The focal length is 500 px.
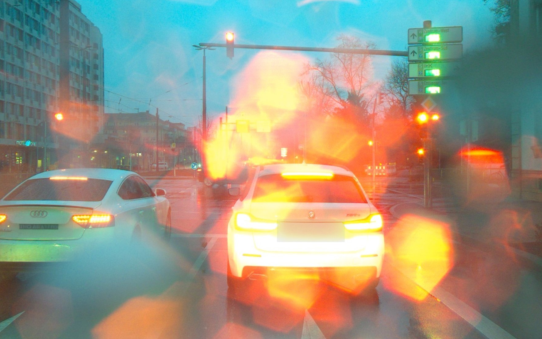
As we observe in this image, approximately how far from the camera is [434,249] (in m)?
4.98

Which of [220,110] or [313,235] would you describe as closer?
[313,235]

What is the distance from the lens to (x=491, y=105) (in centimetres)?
1642

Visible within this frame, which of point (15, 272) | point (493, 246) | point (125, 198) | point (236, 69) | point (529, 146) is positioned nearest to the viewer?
point (15, 272)

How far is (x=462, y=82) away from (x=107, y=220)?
554 inches

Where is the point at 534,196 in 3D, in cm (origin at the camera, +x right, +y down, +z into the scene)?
(948, 94, 1772)

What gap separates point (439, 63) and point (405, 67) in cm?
109

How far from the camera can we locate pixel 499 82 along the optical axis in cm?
1622

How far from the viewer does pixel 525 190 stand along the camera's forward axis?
1839 cm

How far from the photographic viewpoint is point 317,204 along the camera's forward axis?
205 inches

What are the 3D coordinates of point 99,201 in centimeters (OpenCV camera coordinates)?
(-202, 36, 587)

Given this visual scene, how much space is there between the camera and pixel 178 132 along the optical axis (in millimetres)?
49283

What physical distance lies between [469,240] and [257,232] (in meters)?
6.47

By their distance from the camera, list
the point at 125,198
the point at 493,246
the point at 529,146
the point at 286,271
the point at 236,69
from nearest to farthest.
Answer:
the point at 286,271 < the point at 125,198 < the point at 493,246 < the point at 529,146 < the point at 236,69

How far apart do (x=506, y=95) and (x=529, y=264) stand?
9919 millimetres

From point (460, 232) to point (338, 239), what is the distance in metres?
6.38

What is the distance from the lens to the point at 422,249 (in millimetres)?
5114

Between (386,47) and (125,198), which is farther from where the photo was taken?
(386,47)

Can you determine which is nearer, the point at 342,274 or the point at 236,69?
the point at 342,274

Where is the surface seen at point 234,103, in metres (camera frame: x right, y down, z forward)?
(-5.14, -8.86, 69.49)

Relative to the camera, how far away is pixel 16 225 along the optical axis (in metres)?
5.67

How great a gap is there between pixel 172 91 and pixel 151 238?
43.3 metres

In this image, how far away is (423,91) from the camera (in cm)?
1684
